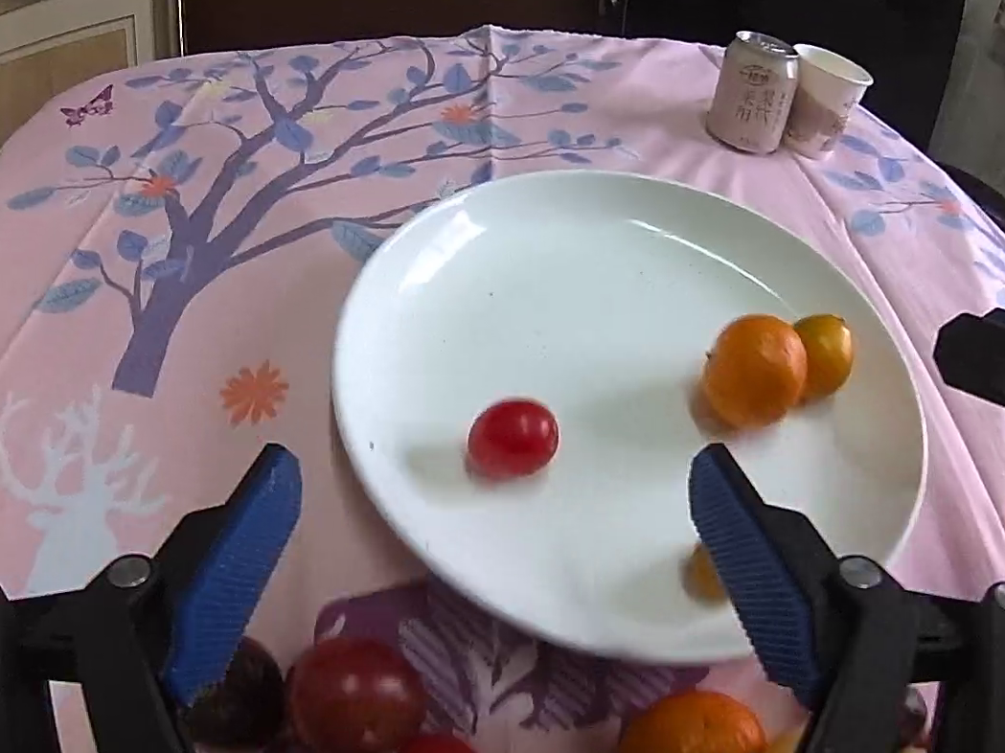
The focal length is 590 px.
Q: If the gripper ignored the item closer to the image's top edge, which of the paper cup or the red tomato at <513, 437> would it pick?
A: The red tomato
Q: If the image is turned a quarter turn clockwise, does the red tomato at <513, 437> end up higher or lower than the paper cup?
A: Higher
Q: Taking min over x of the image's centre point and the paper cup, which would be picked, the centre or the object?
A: The centre
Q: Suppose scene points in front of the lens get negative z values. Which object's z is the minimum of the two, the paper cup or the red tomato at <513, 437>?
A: The paper cup
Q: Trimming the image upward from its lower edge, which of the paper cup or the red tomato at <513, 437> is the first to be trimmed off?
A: The red tomato
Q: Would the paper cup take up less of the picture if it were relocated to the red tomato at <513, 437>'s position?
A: No
